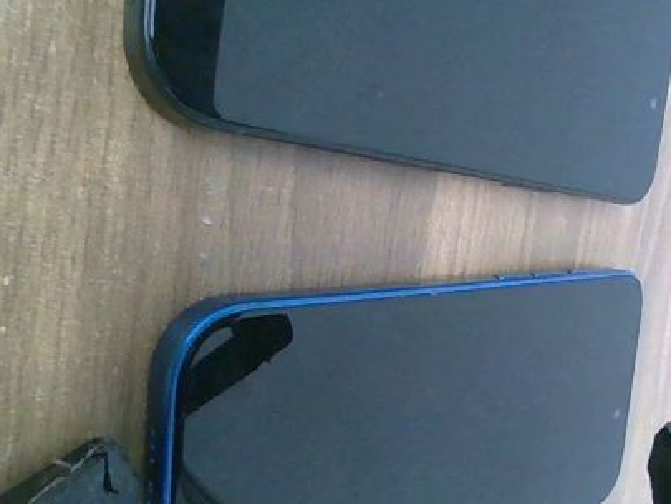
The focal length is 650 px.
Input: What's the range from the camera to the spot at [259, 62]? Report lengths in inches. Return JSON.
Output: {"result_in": 3.7}
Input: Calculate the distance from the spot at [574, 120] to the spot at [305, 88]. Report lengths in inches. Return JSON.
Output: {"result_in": 3.0}
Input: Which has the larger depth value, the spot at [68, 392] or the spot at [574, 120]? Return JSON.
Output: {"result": "spot at [574, 120]"}
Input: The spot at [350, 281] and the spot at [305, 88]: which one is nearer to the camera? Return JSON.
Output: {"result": "spot at [305, 88]"}
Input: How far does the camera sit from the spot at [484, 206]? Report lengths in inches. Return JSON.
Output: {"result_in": 5.7}
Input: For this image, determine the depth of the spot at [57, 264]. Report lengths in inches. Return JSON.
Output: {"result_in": 3.5}
